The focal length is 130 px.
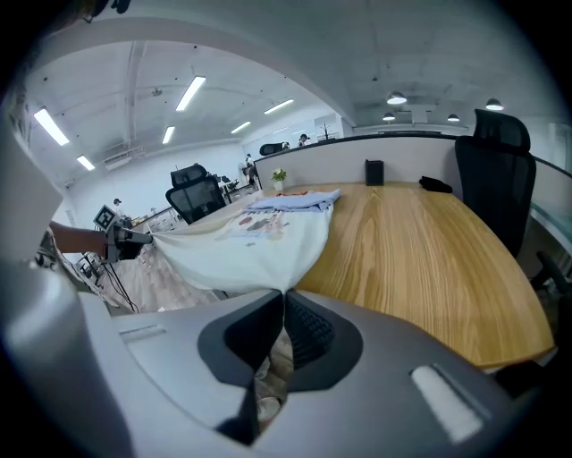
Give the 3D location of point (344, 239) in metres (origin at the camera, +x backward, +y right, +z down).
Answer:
(-0.291, 0.130, 0.034)

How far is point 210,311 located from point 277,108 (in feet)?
19.575

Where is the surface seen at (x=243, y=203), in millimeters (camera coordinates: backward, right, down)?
(-786, -265, -127)

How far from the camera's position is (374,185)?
590 millimetres

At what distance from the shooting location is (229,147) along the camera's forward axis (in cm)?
563.0

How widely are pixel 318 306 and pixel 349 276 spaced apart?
0.497ft

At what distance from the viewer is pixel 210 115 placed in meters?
3.823

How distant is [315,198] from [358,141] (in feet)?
1.448

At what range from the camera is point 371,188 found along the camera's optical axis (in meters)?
0.568

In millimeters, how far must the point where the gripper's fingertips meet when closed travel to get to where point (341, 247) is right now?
203

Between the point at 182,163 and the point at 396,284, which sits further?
the point at 182,163

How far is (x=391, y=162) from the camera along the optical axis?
0.560m

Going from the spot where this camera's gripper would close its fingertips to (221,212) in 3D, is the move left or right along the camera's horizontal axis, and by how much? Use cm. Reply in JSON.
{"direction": "left", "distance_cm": 37.8}

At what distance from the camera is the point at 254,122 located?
17.035ft

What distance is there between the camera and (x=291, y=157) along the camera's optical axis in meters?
0.866

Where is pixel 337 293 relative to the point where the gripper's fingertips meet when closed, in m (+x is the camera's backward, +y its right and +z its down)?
(-0.073, 0.081, 0.050)

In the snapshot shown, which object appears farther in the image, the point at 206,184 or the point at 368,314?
the point at 206,184

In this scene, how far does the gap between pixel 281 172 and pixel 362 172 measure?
485 mm

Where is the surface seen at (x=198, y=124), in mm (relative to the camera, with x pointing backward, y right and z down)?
(-4034, -3503, -3950)

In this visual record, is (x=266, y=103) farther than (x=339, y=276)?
Yes

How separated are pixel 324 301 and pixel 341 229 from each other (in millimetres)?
270

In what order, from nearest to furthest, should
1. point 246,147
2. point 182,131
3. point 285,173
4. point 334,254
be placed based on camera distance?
1. point 334,254
2. point 285,173
3. point 182,131
4. point 246,147

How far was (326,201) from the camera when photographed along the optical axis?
1.513 ft

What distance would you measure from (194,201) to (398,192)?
4.733 ft

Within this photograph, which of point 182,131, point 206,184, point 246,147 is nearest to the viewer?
point 206,184

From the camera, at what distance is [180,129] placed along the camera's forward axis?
3687 millimetres

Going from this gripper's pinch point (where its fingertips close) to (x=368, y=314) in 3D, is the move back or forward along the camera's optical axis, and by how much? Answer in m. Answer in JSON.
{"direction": "back", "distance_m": 0.043}
